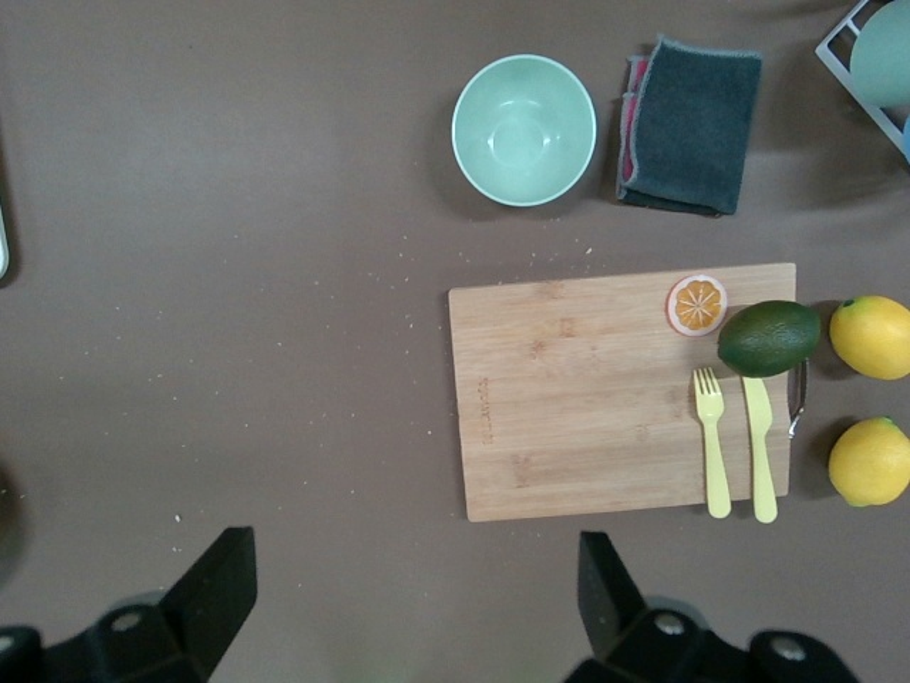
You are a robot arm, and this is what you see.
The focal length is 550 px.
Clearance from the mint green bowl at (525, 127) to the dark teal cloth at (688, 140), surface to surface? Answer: 3.2 centimeters.
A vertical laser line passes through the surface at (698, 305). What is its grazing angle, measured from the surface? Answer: 89°.
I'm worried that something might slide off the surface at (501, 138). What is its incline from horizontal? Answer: 8°.
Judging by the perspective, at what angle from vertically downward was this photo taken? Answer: 10°.
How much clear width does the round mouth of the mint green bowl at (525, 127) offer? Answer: 10.9 centimeters.
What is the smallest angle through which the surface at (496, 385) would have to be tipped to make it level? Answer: 1°.
